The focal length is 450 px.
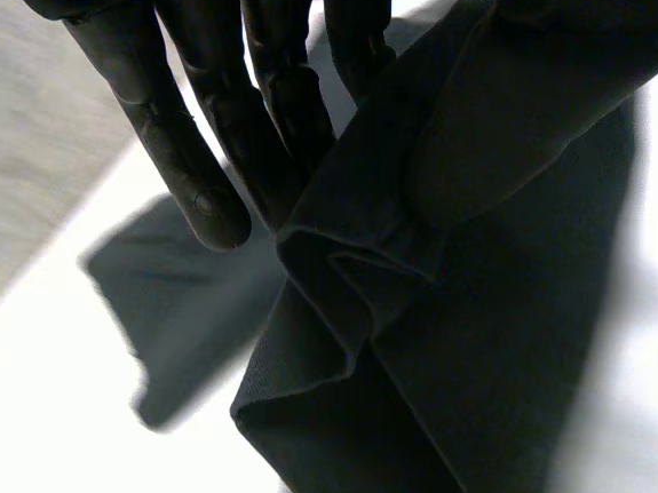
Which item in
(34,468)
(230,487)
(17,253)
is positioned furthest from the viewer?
(17,253)

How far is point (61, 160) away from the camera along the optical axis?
0.724 m

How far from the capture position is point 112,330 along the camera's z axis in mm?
424

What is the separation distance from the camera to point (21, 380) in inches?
18.34

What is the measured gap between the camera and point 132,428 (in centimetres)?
32.4

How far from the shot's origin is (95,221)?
2.152 ft

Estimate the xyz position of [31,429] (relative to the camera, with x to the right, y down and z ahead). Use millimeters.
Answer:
(-257, 159, 394)

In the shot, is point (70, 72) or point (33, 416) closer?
point (33, 416)

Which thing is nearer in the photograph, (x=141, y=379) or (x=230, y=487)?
(x=230, y=487)

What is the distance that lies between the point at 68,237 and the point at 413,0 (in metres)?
0.590

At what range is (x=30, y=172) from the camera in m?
0.696

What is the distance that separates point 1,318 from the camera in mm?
640

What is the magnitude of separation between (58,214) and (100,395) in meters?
0.470

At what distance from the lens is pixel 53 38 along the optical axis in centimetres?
70.2

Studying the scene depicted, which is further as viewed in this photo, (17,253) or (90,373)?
(17,253)

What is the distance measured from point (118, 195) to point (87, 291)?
0.208m

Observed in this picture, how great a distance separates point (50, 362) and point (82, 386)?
9.2 centimetres

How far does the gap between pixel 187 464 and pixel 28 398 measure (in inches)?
9.88

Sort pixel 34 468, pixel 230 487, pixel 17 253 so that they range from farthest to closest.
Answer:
pixel 17 253 → pixel 34 468 → pixel 230 487

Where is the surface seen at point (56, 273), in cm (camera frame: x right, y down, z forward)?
(-36.8, 3.7, 61.4)

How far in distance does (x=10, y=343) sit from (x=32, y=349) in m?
0.078

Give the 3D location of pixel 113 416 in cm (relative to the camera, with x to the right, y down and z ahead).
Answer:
(-16.2, 12.9, 34.3)

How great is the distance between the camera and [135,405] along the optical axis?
1.110 ft
